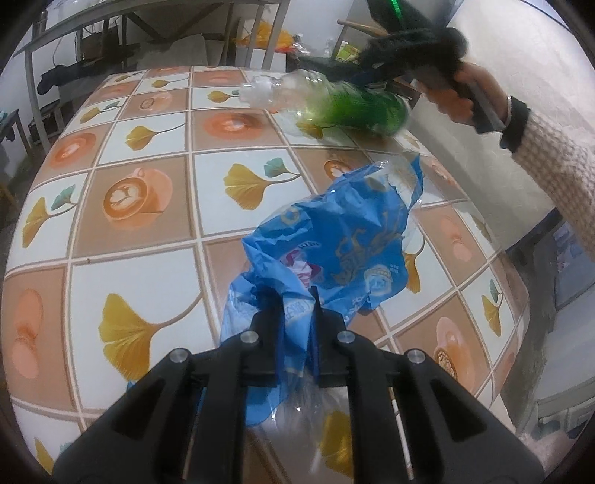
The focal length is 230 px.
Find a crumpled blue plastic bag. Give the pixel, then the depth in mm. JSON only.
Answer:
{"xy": [335, 246], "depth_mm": 107}

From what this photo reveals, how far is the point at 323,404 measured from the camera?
3.97 inches

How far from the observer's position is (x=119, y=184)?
139 millimetres

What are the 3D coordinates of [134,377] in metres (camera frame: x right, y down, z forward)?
(-0.083, 0.070, 0.079)

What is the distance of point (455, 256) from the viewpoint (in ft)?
0.650

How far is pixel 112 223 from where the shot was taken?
120 mm

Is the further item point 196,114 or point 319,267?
point 196,114

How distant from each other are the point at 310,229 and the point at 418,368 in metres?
0.073

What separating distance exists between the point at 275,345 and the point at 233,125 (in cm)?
22.8

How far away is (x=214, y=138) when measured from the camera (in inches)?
7.83

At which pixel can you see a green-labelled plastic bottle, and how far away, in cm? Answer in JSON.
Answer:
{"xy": [335, 104], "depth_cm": 22.1}

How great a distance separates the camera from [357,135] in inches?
11.06

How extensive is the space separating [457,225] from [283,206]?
0.215 meters

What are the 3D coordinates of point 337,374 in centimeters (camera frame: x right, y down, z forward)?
(1.2, 4.1, 6.1)

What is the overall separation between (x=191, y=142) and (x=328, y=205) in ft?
0.542

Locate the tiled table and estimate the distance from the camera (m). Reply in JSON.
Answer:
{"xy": [149, 283], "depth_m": 0.111}

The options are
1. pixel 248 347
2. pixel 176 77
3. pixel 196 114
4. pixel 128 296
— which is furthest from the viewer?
pixel 176 77

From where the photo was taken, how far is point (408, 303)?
0.497ft

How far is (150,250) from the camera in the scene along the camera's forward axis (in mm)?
122

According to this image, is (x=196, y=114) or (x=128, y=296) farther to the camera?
(x=196, y=114)
